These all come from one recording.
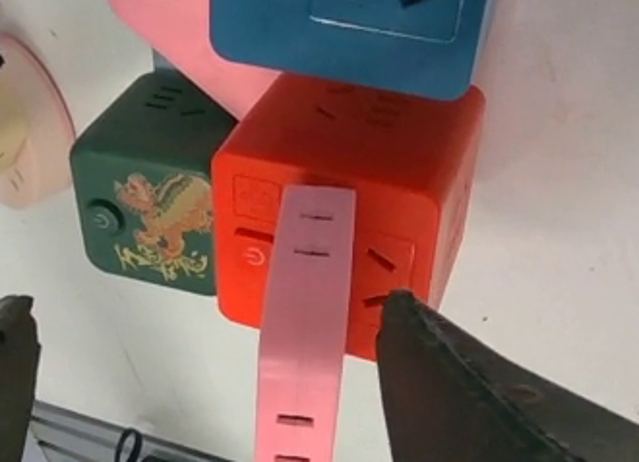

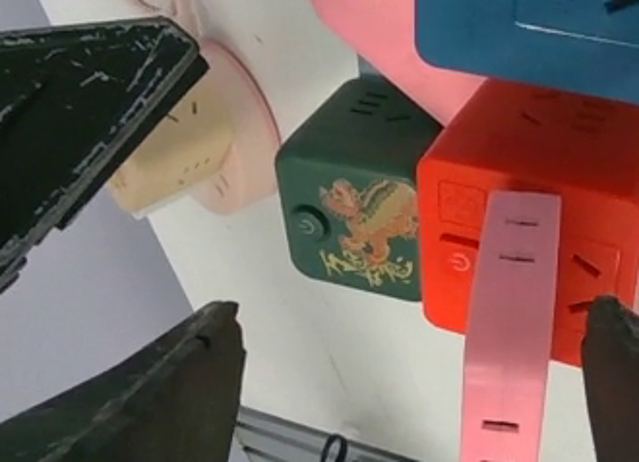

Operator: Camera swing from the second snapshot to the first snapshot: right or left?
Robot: right
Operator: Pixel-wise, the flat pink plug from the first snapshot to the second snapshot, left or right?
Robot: right
